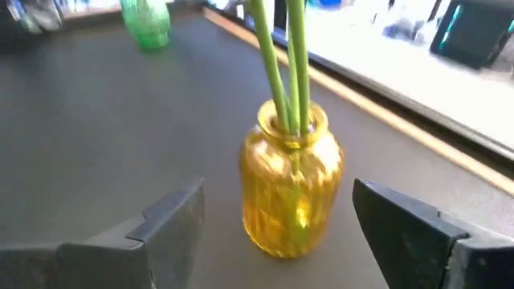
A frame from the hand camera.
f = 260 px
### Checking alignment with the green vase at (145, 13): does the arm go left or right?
Left.

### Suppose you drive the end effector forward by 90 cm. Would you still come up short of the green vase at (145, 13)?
No.

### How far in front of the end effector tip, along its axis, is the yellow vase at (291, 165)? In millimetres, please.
21 mm.

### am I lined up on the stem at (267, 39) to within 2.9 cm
No.

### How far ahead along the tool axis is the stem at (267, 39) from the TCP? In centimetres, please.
1.1 cm.

